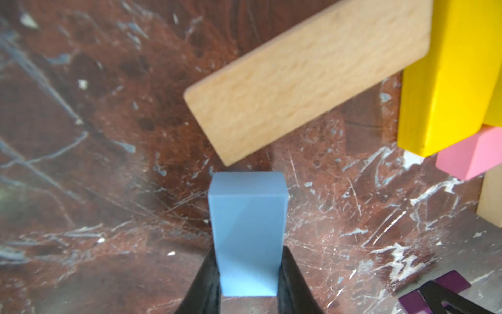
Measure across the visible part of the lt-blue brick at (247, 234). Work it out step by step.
Actual span ≈ 2.8 cm
Endpoints: (213, 234), (283, 234)
Span in pixels = 283 - 213 = 70 px
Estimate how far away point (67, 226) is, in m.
0.072
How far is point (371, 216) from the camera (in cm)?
11.5
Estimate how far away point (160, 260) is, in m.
0.091
